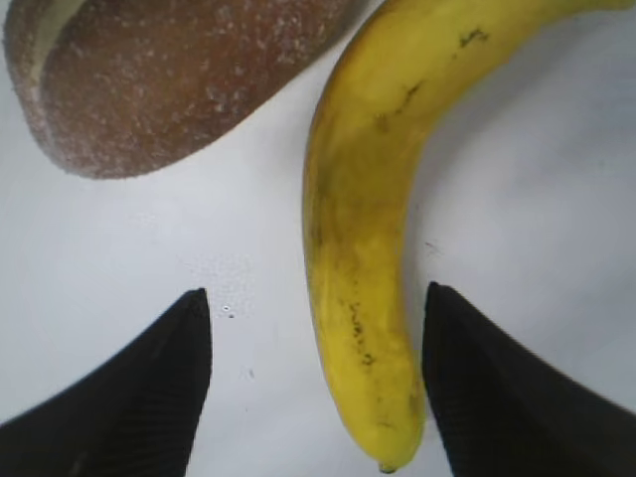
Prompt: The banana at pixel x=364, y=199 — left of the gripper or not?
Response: no

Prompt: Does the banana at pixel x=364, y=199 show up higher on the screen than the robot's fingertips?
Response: Yes.

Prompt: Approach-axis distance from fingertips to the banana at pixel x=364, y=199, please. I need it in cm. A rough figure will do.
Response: 4 cm ahead.

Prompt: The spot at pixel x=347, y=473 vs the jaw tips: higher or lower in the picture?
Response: In the picture, the spot at pixel x=347, y=473 appears lower than the jaw tips.

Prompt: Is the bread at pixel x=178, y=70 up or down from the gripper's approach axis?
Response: Move up.

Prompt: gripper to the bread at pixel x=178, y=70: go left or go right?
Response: My answer: left.

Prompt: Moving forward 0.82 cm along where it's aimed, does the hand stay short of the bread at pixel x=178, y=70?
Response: yes

